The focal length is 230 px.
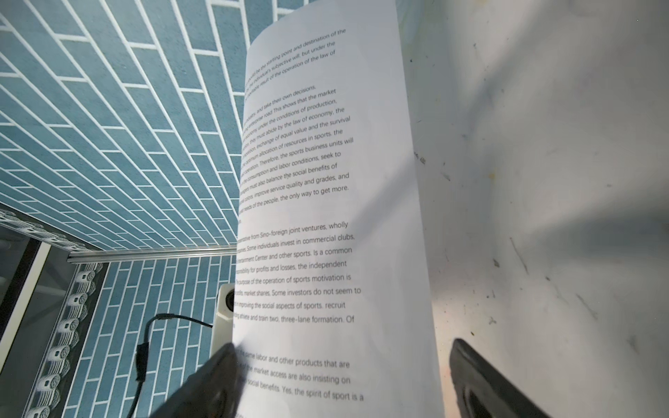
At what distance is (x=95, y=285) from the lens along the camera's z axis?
34.13 inches

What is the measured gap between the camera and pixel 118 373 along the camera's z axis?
783 millimetres

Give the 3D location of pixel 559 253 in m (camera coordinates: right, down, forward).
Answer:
(0.095, 0.014, 0.101)

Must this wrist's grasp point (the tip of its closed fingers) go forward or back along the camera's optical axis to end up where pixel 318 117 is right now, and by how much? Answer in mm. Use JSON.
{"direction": "forward", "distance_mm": 21}

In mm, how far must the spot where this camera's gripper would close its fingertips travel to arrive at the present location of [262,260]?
48

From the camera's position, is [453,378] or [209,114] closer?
[453,378]

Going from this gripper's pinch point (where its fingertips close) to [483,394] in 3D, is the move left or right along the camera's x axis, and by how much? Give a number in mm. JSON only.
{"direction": "right", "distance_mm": 44}

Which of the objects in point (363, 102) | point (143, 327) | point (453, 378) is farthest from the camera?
point (143, 327)

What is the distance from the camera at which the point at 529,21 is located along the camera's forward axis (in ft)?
0.366

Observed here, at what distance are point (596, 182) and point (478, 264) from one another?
0.070 meters

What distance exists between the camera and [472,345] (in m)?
0.150

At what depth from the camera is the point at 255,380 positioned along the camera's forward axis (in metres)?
0.092

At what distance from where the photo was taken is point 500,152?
0.128 metres

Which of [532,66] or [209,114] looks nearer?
[532,66]

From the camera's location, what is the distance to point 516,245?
12.0 cm

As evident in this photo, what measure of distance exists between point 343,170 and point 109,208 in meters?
0.844

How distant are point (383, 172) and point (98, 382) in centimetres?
116.9

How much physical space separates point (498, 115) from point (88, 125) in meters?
0.627

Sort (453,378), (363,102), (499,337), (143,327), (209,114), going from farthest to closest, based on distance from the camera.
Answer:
(143,327)
(209,114)
(499,337)
(363,102)
(453,378)

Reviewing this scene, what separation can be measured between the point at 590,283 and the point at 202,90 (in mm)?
500

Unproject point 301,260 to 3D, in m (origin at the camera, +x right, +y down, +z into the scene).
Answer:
(-0.015, 0.017, 0.099)

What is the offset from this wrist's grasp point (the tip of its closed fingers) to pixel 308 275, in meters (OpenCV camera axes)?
(-0.011, -0.029, 0.002)

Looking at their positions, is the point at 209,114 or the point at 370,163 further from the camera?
the point at 209,114

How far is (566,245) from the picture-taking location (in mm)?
98

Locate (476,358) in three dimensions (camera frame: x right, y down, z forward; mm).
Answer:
(47, 45, 79)

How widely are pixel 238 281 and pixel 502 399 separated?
106 millimetres

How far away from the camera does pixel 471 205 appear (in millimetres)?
149
